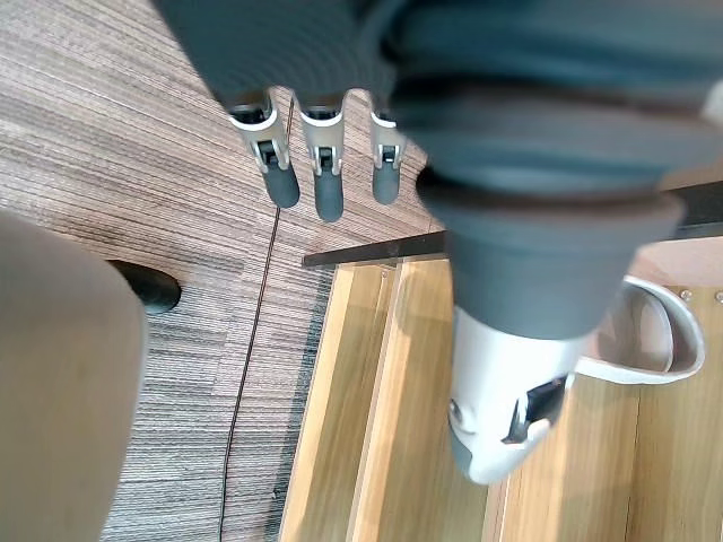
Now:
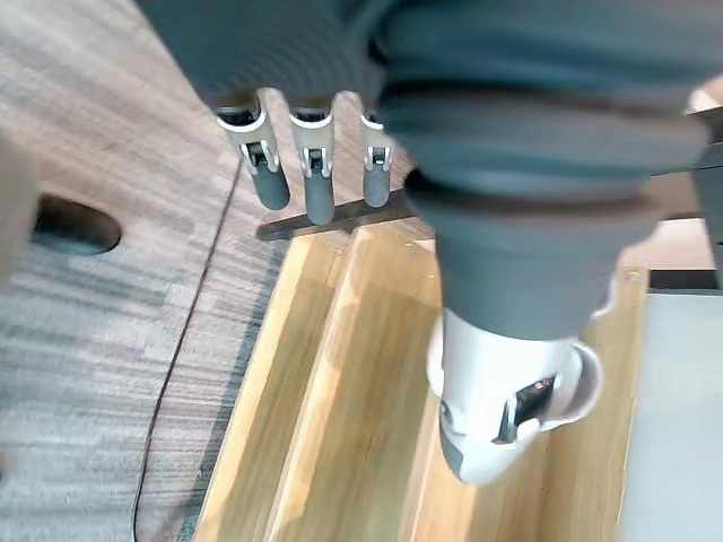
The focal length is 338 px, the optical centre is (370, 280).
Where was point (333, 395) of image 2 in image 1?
[393, 437]
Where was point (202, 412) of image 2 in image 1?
[271, 439]
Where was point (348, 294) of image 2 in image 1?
[397, 333]
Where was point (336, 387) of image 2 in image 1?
[394, 429]
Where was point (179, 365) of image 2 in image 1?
[245, 397]
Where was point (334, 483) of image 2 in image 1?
[402, 523]
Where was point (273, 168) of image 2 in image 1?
moved
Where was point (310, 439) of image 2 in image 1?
[374, 483]
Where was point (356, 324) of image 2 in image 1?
[408, 363]
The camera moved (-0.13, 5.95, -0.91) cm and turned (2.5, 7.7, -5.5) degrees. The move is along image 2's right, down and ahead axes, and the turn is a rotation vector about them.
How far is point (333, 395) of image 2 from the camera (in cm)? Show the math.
In image 1: (393, 437)
Lens distortion: small
With the camera's turn undone = (393, 437) rotated by (-2.5, -7.7, 5.5) degrees = (331, 455)
Shift in y = 455 − 395 = 60 px
Pixels from centre = 455 − 280 = 175 px
Depth = (focal length × move down − pixels from centre × move ahead) ÷ shift = (338 × 5.95 − 175 × (-0.91)) ÷ 60 = (2011.1 − (-159.25)) ÷ 60 = 2170.35 ÷ 60 = 36.2 cm
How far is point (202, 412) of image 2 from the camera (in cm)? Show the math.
In image 1: (271, 439)
Lens distortion: small
With the camera's turn undone = (271, 439) rotated by (-2.5, -7.7, 5.5) degrees = (199, 453)
Shift in y = 453 − 412 = 41 px
Pixels from centre = 453 − 280 = 173 px
Depth = (focal length × move down − pixels from centre × move ahead) ÷ shift = (338 × 5.95 − 173 × (-0.91)) ÷ 41 = (2011.1 − (-157.43)) ÷ 41 = 2168.53 ÷ 41 = 52.9 cm
